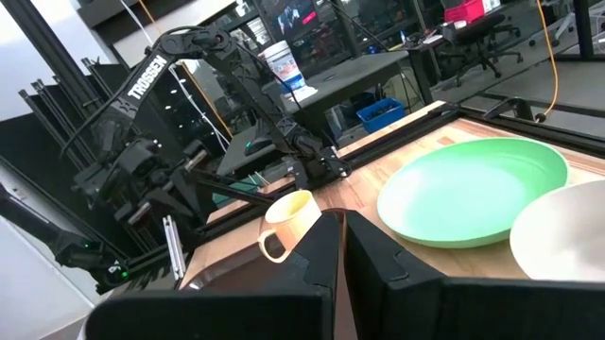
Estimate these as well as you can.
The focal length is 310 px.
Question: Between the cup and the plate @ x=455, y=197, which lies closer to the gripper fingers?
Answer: cup

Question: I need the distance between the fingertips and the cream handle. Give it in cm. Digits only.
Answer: 39.4

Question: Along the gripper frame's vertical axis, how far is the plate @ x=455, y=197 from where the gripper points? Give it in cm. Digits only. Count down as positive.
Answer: 15.0

